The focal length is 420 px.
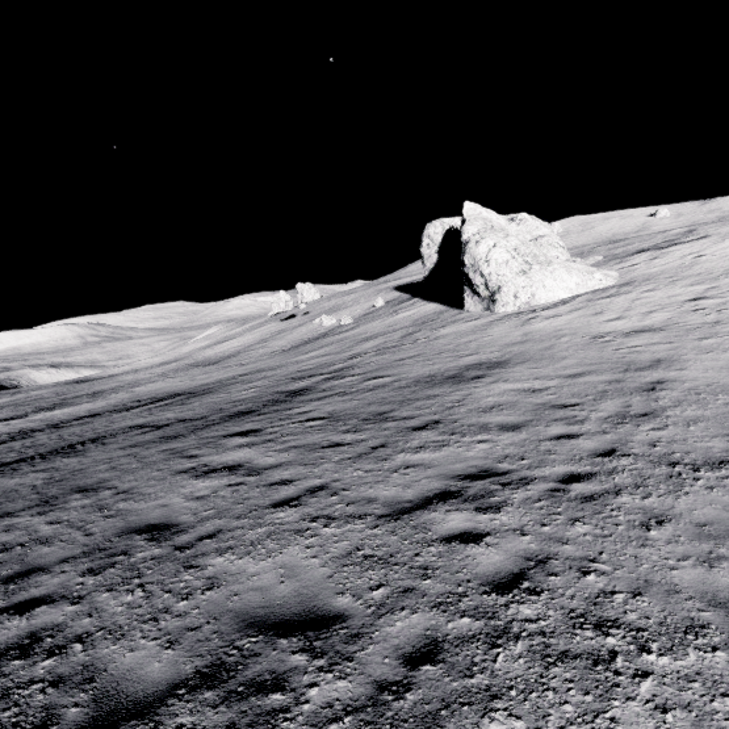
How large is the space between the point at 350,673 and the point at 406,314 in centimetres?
3449

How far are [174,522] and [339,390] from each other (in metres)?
9.49

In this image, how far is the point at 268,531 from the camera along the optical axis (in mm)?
6468

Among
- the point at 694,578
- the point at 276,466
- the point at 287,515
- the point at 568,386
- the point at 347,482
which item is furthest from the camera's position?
the point at 568,386

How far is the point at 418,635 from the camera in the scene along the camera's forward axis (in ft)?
13.2

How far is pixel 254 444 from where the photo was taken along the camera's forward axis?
11.5 metres

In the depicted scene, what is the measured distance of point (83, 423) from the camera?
25.5 meters

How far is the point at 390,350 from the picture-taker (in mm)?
23722

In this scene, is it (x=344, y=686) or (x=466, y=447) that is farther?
(x=466, y=447)

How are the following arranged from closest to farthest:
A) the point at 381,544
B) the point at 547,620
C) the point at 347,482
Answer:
the point at 547,620, the point at 381,544, the point at 347,482

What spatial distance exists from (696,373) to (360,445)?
9.06 metres

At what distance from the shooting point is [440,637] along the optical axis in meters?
3.94

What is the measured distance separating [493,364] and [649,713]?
42.9ft

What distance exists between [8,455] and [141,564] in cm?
1740

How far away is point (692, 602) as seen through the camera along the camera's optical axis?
3.99 metres

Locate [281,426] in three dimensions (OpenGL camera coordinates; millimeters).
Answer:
(-2531, -1917, -12915)

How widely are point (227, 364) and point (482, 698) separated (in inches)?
1775

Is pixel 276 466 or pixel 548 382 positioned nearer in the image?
pixel 276 466

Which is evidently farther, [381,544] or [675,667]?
[381,544]

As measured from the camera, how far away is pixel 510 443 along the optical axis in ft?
28.2

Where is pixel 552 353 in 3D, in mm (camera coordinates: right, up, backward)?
(6898, 362, -15316)

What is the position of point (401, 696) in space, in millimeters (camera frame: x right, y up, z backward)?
(304, -2729, -3382)

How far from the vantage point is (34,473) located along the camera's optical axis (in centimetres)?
1306
